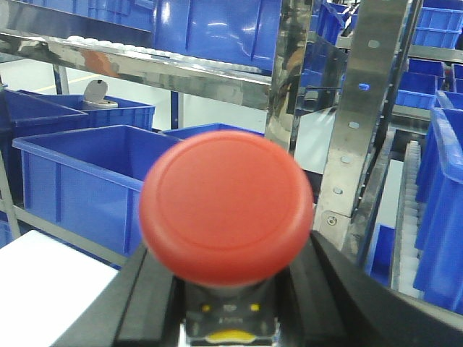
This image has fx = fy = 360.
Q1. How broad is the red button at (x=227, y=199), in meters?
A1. 0.037 meters.

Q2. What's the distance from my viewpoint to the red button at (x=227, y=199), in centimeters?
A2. 7.5 centimeters.

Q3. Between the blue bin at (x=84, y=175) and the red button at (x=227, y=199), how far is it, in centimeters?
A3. 66.5 centimeters.

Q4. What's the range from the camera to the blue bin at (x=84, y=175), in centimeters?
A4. 68.0 centimeters.

